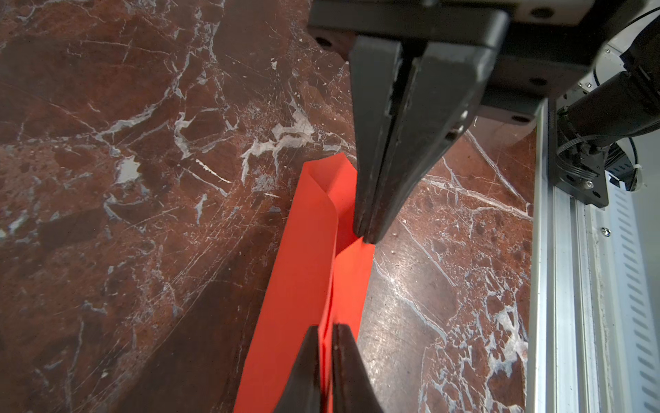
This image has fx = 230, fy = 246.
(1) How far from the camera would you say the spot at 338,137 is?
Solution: Depth: 222 millimeters.
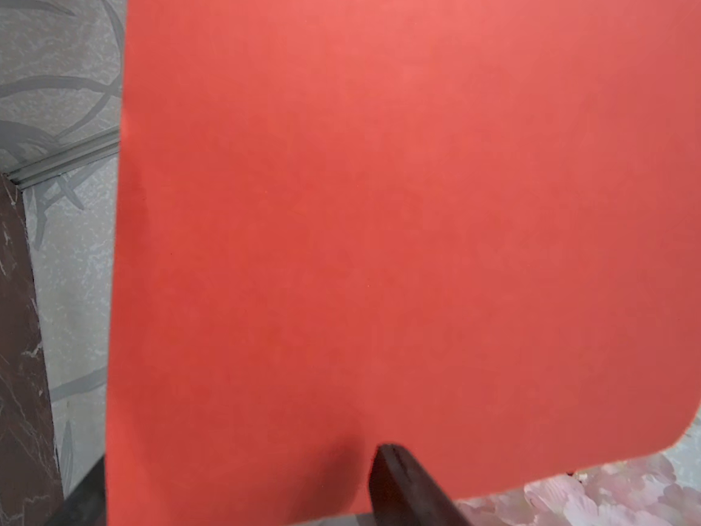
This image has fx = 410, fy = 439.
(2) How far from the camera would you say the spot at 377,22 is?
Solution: Depth: 79 millimeters.
